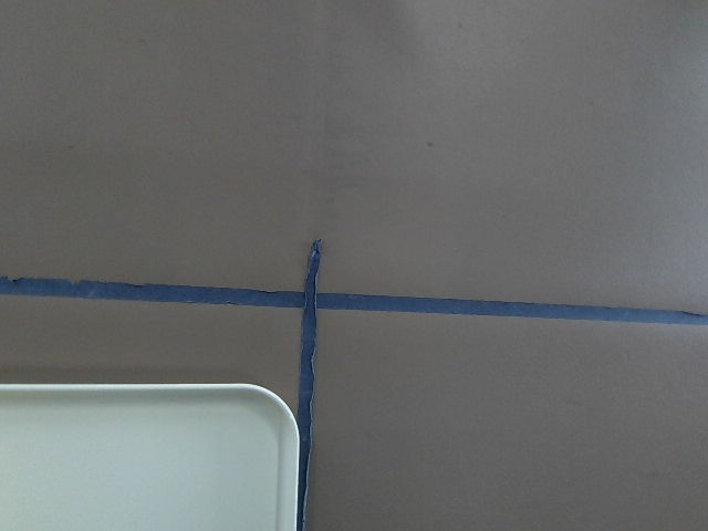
Looking through the camera, the surface at (195, 42) is about 32.0 cm away.
The real-world distance between the surface at (17, 162) and the surface at (414, 94) is approximately 24.8 cm.
Out of the surface at (670, 480) and the surface at (17, 162), closest to the camera is the surface at (17, 162).
The depth offset of the surface at (647, 111) relative to the surface at (341, 273) is 7.3 cm.
The real-world distance between the surface at (340, 320) and the surface at (670, 480) is approximately 27.5 cm.
The z-distance from the camera to the surface at (414, 94) is 35.4 cm.
The surface at (341, 273) lies at a distance from the surface at (195, 42) of about 17.1 cm.
